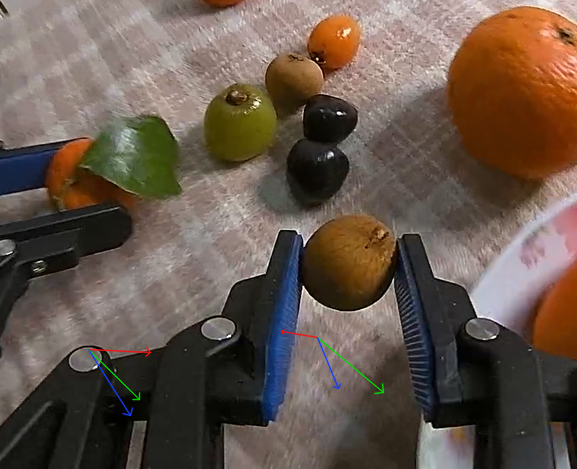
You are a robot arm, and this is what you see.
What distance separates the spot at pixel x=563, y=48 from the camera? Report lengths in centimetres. 12.8 centimeters.
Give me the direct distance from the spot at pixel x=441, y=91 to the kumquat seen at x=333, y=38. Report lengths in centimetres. 5.9 centimeters.
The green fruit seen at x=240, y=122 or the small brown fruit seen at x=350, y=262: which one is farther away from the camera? The green fruit.
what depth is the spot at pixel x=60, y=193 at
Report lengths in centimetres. 14.6 centimeters.
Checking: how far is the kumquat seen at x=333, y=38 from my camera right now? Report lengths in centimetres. 19.2 centimeters.
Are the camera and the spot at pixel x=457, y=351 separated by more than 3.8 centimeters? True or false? True.
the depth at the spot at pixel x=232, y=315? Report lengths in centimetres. 9.5 centimeters.
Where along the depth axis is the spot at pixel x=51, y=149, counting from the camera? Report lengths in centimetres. 16.1 centimeters.
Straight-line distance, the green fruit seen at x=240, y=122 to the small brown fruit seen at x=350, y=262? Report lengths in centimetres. 9.1 centimeters.
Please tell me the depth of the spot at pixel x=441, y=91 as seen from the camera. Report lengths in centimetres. 19.3 centimeters.
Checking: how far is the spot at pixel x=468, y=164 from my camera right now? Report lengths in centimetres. 18.0 centimeters.
